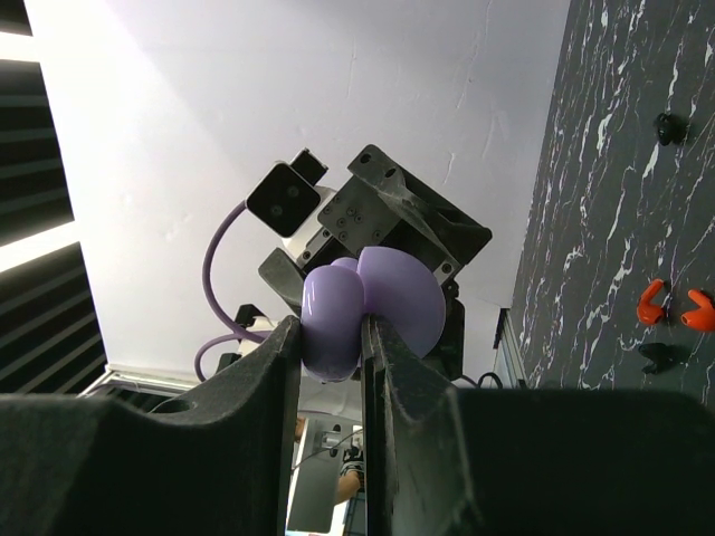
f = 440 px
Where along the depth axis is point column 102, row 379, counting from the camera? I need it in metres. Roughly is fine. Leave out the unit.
1.1
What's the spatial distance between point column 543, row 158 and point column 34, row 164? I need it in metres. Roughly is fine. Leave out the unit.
2.2
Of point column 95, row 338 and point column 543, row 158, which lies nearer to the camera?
point column 543, row 158
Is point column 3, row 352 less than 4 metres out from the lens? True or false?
true
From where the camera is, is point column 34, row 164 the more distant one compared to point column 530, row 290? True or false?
true
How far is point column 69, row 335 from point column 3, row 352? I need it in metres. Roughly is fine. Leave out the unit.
0.4
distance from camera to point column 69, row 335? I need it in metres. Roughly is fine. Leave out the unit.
2.3
